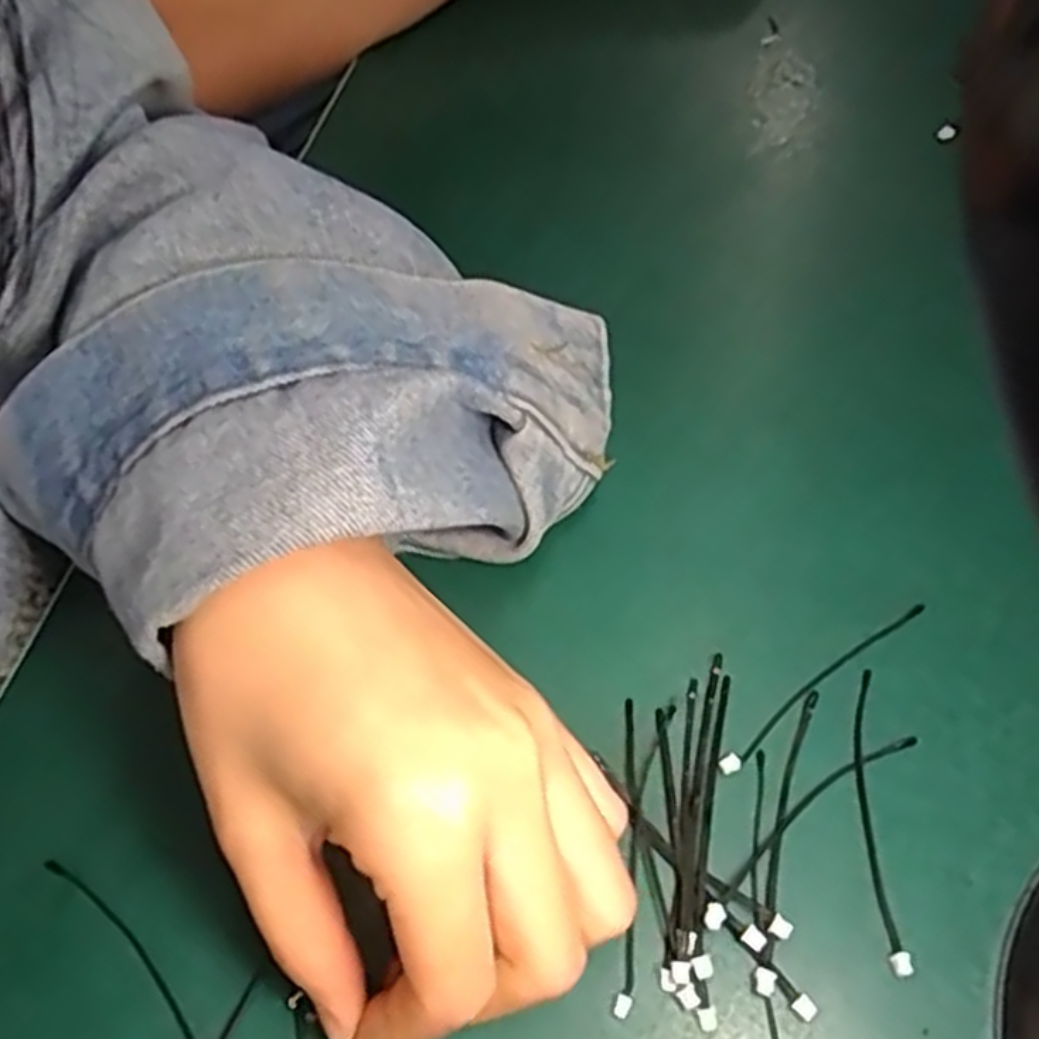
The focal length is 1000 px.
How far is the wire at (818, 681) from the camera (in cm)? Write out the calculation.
Endpoints: (722, 771), (920, 603)
True size ≈ 6.7 cm
Size in pixels = √((920 − 722)² + (771 − 603)²) = 260 px
Distance from the camera = focal length × true size ÷ size in pixels = 1000 × 6.7 ÷ 260 = 25.8 cm
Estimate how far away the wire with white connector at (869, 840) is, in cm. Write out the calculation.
Endpoints: (861, 672), (903, 978)
True size ≈ 7.4 cm
Size in pixels = √((903 − 861)² + (978 − 672)²) = 309 px
Distance from the camera = focal length × true size ÷ size in pixels = 1000 × 7.4 ÷ 309 = 23.9 cm
